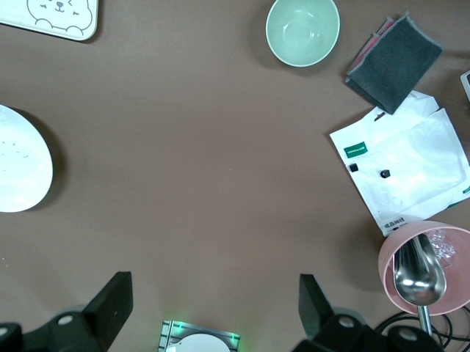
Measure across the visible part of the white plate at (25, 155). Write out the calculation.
Actual size ≈ 18.3 cm
Edge pixels: (26, 120), (26, 209)
Size in the image = 209 - 120 = 89 px
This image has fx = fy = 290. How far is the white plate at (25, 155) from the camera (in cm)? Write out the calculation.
Depth = focal length · actual size / size in the image = 290 · 18.3 / 89 = 59.6 cm
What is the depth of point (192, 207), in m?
0.611
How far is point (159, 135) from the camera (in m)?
0.570
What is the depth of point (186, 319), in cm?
69.6
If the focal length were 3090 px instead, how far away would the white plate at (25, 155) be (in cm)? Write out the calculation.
Depth = focal length · actual size / size in the image = 3090 · 18.3 / 89 = 635.4 cm
